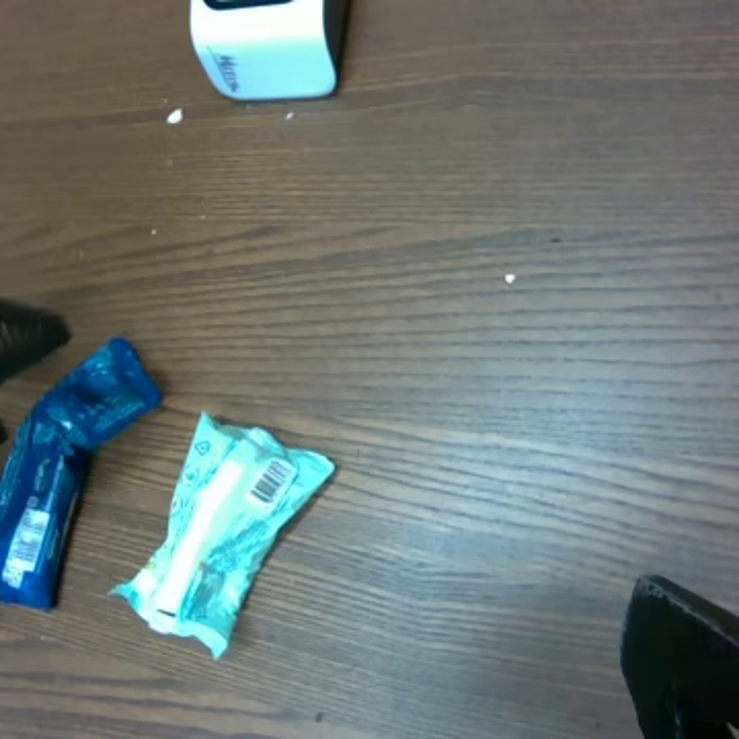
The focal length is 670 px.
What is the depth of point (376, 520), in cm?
37.0
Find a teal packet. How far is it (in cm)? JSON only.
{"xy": [251, 481], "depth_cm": 36.3}
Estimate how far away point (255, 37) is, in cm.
40.7
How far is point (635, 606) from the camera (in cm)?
9.2
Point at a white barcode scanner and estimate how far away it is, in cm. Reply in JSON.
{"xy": [269, 42], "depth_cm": 40.7}
